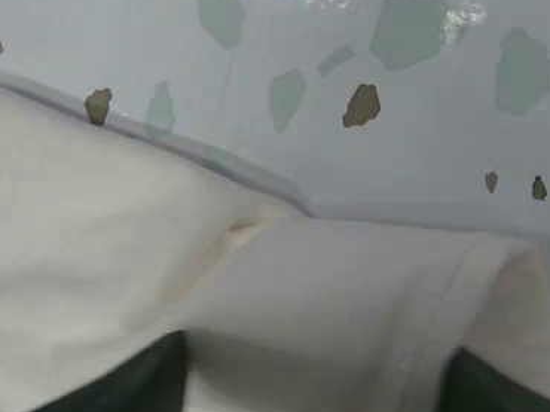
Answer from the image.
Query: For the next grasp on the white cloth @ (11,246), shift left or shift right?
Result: That's left.
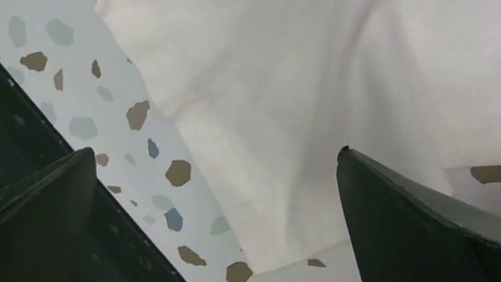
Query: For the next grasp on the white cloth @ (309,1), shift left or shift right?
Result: That's right.
